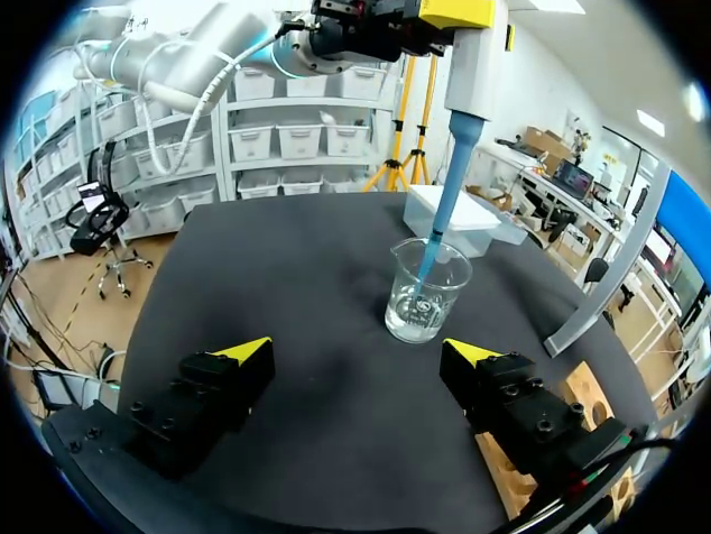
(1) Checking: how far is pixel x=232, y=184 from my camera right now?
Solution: 4.7 ft
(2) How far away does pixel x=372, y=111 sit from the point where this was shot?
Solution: 5.4 ft
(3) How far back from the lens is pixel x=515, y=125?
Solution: 6.7 ft
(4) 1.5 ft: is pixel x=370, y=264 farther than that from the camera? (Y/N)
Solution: N
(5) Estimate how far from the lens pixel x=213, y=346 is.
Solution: 0.6 ft
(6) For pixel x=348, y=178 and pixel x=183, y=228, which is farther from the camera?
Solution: Pixel x=348, y=178
